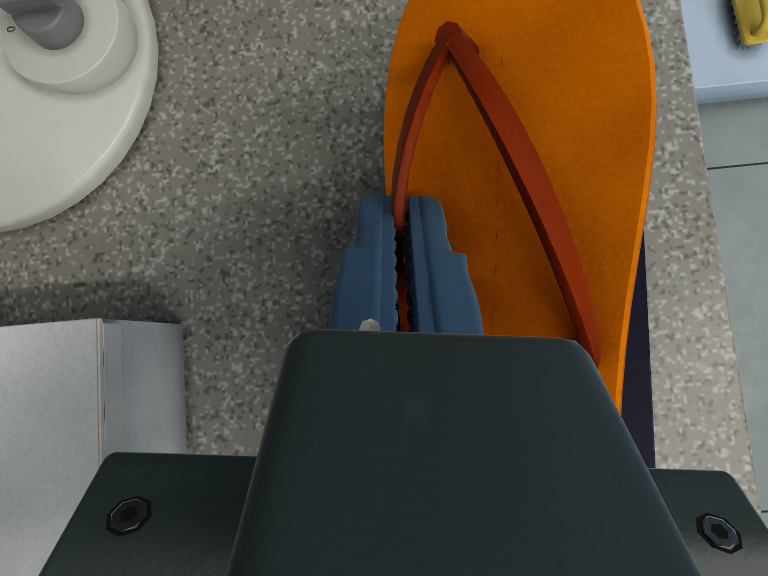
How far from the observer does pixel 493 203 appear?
0.542 ft

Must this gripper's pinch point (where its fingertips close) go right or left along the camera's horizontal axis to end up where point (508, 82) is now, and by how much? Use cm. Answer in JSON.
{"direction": "right", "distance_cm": 3.6}

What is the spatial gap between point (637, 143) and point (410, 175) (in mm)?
74

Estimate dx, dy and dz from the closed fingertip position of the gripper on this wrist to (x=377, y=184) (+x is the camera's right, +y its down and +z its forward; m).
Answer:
(-0.009, -0.037, 0.125)

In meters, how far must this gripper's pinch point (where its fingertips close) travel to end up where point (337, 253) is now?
0.13

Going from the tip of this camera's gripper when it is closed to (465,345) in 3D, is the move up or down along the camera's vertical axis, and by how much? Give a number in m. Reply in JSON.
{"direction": "down", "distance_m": 0.029}

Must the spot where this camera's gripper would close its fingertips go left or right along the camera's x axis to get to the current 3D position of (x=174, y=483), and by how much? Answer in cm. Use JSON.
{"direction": "left", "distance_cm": 3.0}

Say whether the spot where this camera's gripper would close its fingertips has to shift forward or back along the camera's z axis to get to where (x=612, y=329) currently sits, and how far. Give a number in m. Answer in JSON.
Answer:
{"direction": "back", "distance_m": 0.023}

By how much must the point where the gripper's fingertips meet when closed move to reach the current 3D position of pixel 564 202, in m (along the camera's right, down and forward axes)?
(0.051, -0.003, -0.013)

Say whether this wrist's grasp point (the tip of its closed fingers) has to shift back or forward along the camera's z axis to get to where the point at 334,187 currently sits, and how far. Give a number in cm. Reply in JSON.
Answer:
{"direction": "forward", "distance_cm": 12.7}

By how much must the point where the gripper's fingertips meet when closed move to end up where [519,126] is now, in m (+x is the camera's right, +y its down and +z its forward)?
(0.031, -0.020, -0.034)

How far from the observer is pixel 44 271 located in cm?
30.1

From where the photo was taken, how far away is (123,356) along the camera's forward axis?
0.757 ft

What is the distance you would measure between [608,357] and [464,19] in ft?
0.41

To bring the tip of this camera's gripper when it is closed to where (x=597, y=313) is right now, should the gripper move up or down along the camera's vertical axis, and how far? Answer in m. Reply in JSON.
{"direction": "down", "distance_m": 0.031}

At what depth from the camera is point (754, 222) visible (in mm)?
1120

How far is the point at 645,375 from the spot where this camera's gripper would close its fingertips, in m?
0.12

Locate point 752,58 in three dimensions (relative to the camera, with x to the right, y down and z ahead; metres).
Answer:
(0.745, -0.464, 1.008)

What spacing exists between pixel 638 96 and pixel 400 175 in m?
0.07

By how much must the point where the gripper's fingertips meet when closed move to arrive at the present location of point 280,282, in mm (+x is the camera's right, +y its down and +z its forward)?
(-65, 20, 123)
